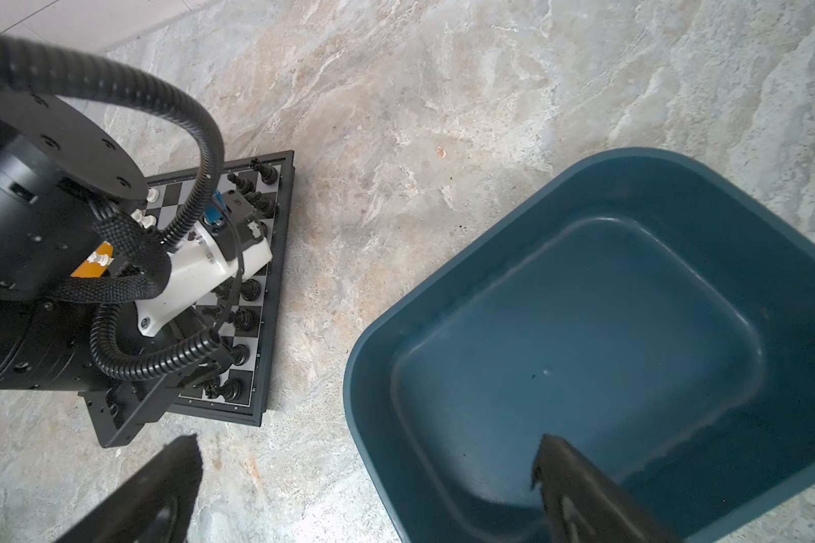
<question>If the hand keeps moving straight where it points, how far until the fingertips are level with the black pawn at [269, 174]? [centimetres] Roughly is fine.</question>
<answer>29 centimetres.</answer>
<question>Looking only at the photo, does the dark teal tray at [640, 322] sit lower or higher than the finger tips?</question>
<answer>Higher.</answer>
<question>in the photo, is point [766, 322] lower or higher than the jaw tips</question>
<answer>Higher.</answer>
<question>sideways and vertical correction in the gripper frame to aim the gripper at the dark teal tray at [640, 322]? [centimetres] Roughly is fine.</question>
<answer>18 centimetres right / 5 centimetres down.</answer>
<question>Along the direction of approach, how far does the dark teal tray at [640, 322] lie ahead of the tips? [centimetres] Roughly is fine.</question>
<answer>12 centimetres.</answer>
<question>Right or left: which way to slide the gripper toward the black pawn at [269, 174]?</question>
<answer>Left.</answer>
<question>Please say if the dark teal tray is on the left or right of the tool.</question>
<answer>Right.</answer>
